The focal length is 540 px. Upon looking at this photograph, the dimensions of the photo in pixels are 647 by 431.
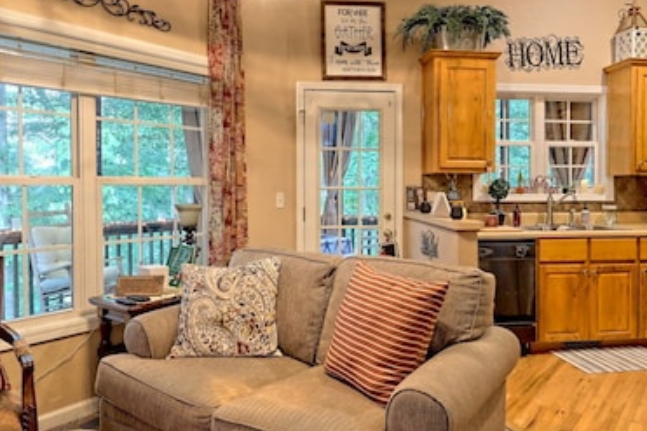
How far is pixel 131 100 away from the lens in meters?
3.51

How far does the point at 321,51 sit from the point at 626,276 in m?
3.05

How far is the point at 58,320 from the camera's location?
3172 mm

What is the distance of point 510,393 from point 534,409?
28cm

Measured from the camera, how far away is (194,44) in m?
3.73

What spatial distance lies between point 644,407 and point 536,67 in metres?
2.97

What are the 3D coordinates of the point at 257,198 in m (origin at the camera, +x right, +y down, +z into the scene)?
(-0.50, -0.14, 4.23)

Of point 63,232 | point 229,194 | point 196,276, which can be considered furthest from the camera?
point 229,194

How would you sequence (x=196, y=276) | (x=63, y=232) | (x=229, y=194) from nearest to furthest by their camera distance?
(x=196, y=276) < (x=63, y=232) < (x=229, y=194)

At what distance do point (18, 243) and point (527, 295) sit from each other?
3.43 metres

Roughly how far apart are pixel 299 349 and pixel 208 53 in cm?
222

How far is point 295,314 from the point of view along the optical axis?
8.63ft

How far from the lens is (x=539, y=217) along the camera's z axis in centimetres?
478

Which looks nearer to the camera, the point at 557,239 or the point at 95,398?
the point at 95,398

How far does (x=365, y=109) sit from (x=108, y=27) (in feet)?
6.76

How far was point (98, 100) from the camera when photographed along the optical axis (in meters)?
3.36

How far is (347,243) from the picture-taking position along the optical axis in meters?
4.55

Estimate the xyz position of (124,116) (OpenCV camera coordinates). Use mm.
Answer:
(-1236, -625, 3503)

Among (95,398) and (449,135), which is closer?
(95,398)

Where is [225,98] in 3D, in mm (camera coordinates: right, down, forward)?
(-675, -821, 3864)

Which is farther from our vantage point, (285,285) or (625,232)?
(625,232)

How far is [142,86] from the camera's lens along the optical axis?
11.5 ft

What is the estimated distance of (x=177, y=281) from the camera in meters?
3.47
